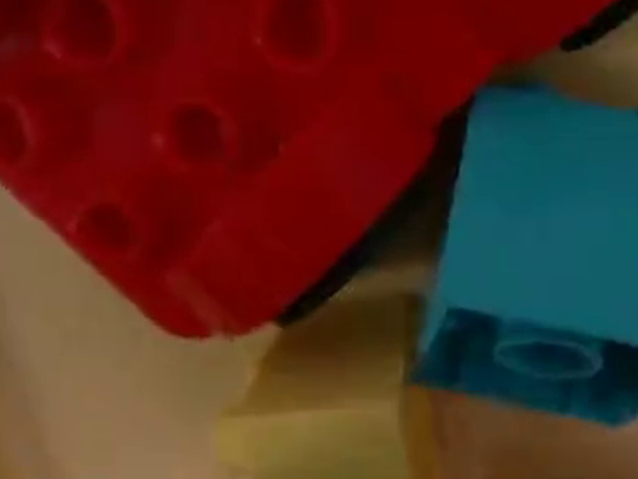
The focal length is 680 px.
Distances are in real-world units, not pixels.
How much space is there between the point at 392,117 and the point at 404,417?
1.33 inches

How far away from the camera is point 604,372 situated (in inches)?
3.38

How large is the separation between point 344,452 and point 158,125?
0.042 meters

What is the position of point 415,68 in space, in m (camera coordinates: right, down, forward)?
(0.010, -0.018, 0.071)

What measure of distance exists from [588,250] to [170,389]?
7.3 centimetres

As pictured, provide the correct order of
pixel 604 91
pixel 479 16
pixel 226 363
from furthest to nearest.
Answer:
pixel 226 363 > pixel 604 91 > pixel 479 16

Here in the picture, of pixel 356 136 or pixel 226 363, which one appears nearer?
pixel 356 136

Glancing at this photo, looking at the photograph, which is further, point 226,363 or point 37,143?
point 226,363

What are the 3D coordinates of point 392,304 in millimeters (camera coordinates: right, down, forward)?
(11, 10, 99)

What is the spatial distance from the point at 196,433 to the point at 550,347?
0.211ft

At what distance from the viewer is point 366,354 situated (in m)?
0.088

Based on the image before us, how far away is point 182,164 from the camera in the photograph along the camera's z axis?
0.077m

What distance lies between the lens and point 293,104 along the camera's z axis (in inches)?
2.88

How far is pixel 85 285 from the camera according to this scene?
0.111 metres

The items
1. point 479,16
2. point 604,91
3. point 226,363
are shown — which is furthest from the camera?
point 226,363

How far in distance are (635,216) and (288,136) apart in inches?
1.54

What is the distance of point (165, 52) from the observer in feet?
0.244

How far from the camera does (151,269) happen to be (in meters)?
0.081

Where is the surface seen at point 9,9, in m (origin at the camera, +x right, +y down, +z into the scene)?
(-0.032, -0.024, 0.075)

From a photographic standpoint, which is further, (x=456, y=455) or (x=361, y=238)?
(x=456, y=455)

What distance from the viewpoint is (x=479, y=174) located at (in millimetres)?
74

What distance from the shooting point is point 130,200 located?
79 mm
